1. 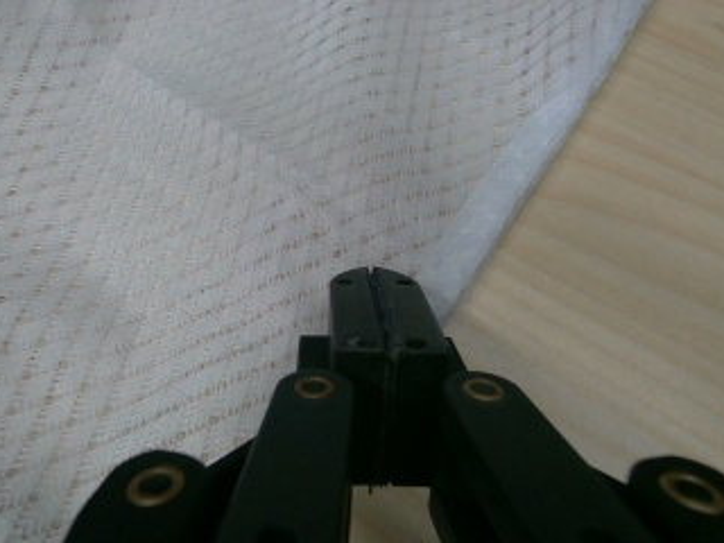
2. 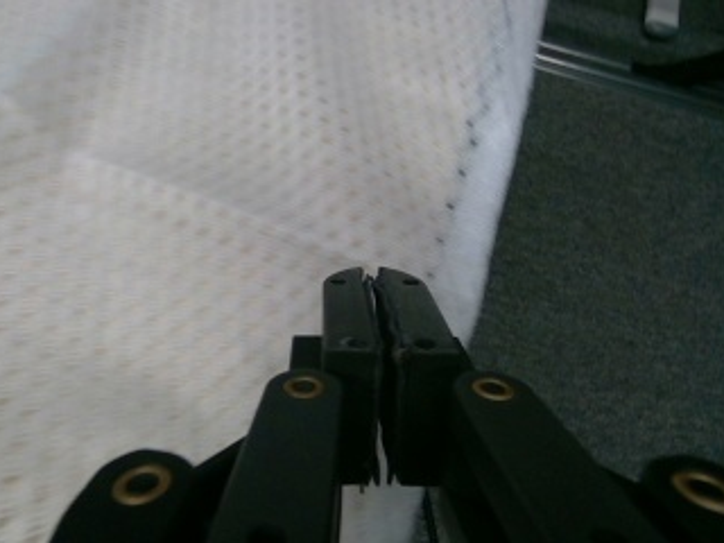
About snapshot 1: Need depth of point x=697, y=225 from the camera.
139 millimeters.
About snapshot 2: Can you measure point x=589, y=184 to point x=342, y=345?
979 millimeters.
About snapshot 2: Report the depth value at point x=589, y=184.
944 millimeters.
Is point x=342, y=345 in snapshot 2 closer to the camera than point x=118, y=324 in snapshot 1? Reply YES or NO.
YES.
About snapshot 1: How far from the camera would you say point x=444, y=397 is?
72 millimeters.
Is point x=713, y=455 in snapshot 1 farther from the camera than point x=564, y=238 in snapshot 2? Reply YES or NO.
NO.
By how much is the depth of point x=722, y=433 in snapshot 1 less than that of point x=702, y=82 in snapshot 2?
943 millimeters.
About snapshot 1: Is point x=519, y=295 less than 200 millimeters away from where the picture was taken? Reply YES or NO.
YES.
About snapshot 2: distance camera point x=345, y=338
80 millimeters.
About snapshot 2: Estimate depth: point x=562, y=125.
992 millimeters.
